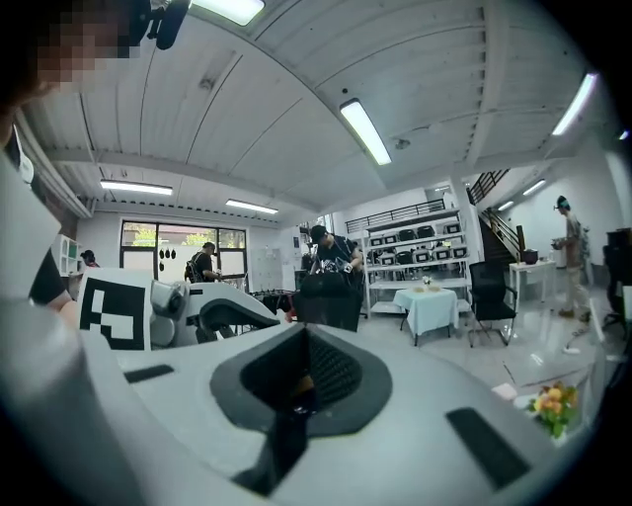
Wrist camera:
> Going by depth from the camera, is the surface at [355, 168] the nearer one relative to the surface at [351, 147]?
nope
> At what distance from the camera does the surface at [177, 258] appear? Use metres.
~3.09 metres
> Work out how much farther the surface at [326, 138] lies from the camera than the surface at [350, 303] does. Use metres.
~0.73 metres
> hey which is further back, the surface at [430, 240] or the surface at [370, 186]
the surface at [370, 186]
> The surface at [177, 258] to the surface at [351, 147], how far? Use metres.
~4.48 metres
